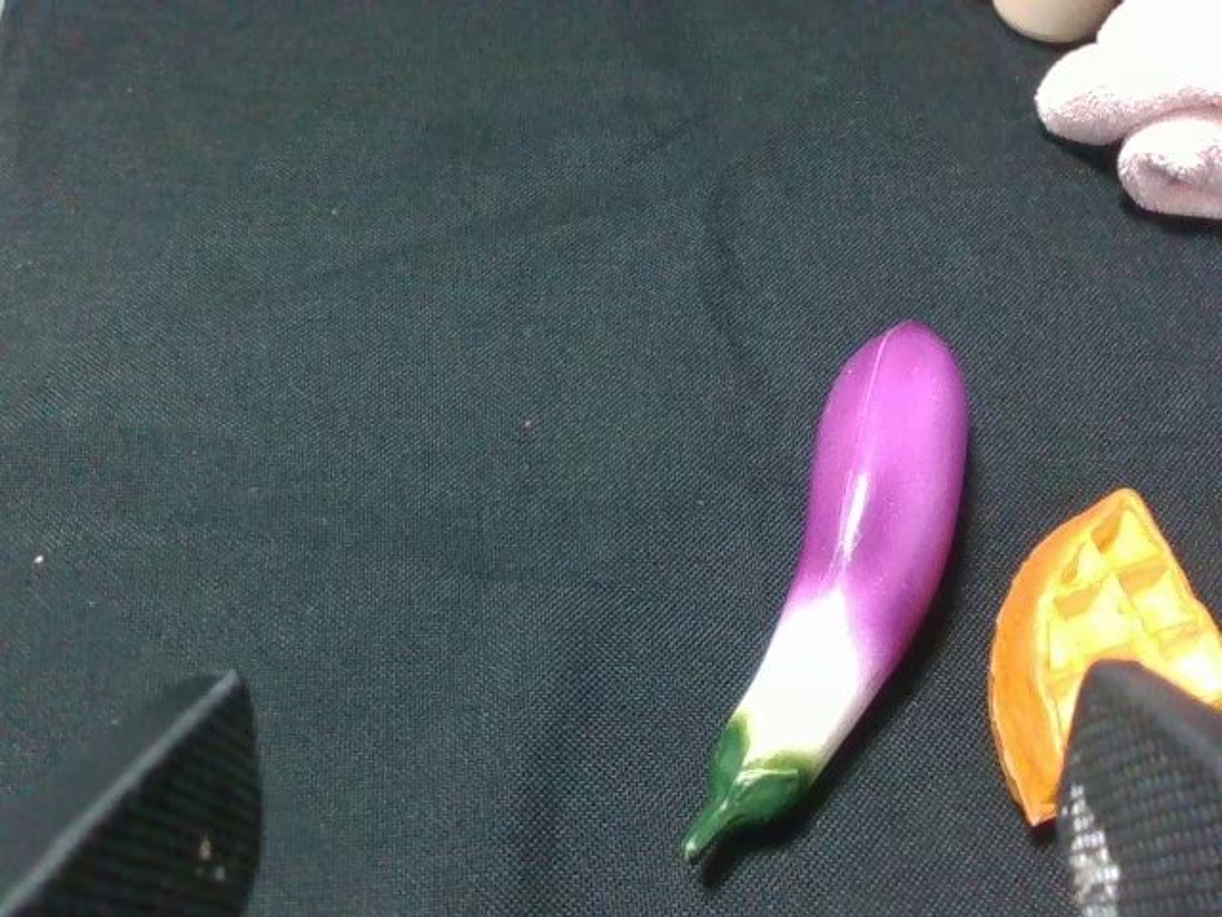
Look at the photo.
From where this photo was taken, how far away is the shiny purple eggplant? [meters]
0.368 m.

Is the shiny purple eggplant more than 0.02 m in width? Yes or no?
Yes.

Tell me the distance from the viewpoint to the waffle. [meters]
0.356 m.

For the log: distance between the waffle at (1100, 591) and the shiny purple eggplant at (892, 428)? [meters]
0.079 m.

